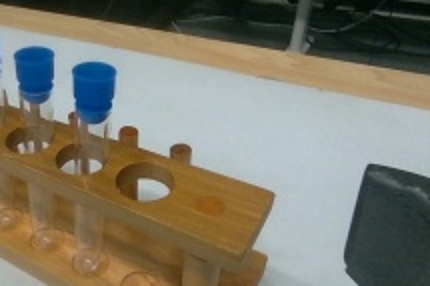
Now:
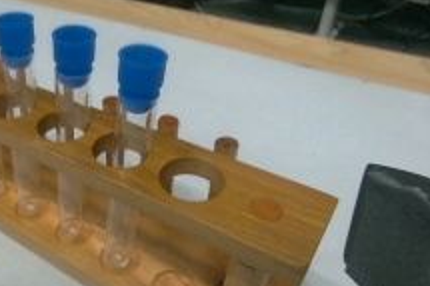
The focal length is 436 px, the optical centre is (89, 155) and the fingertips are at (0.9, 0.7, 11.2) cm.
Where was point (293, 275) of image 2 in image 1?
[233, 261]
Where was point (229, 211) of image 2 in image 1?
[177, 208]
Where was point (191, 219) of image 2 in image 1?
[143, 216]
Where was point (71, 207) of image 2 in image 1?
[42, 216]
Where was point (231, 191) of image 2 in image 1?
[179, 190]
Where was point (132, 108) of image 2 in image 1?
[88, 119]
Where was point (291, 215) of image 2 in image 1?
[231, 209]
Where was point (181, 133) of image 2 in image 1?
[141, 142]
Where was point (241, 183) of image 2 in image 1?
[189, 183]
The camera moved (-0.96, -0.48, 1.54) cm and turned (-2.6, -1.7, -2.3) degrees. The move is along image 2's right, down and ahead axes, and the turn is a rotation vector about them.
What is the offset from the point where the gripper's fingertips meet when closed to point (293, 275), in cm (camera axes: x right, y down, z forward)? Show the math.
In image 1: (233, 261)
Lens distortion: small
Corrected for the turn = (233, 261) rotated by (2.6, 1.7, 2.3) degrees = (242, 247)
Parallax in x = 242 - 293 = -51 px
Pixels from centre = 242 - 89 = 153 px
Depth = (focal length * move right - pixels from centre * move ahead) / parallax = (436 * (-0.96) - 153 * 1.54) / (-51) = (-418.56 - 235.62) / (-51) = -654.18 / (-51) = 12.8 cm
Right of the camera = (x - centre x) * depth / focal length = (293 - 89) * 12.8 / 436 = 6.0 cm
Down from the camera = (y - centre y) * depth / focal length = (275 - 155) * 12.8 / 436 = 3.5 cm
Offset = (right, down, depth) - fingertips = (6.0, 3.5, 12.8) - (0.9, 0.7, 11.2) = (5.1, 2.8, 1.6) cm
Is that point where the fingertips would close? no
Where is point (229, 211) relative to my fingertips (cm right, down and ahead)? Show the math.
In image 1: (177, 208)
Lens distortion: small
Corrected for the turn = (177, 208) rotated by (2.6, 1.7, 2.3) degrees = (188, 192)
Parallax in x = 188 - 229 = -41 px
Pixels from centre = 188 - 89 = 99 px
Depth = (focal length * move right - pixels from centre * move ahead) / parallax = (436 * (-0.96) - 99 * 1.54) / (-41) = (-418.56 - 152.46) / (-41) = -571.02 / (-41) = 13.9 cm
Right of the camera = (x - centre x) * depth / focal length = (229 - 89) * 13.9 / 436 = 4.5 cm
Down from the camera = (y - centre y) * depth / focal length = (211 - 155) * 13.9 / 436 = 1.8 cm
Offset = (right, down, depth) - fingertips = (4.5, 1.8, 13.9) - (0.9, 0.7, 11.2) = (3.6, 1.1, 2.7) cm
Is that point where the fingertips would close? no
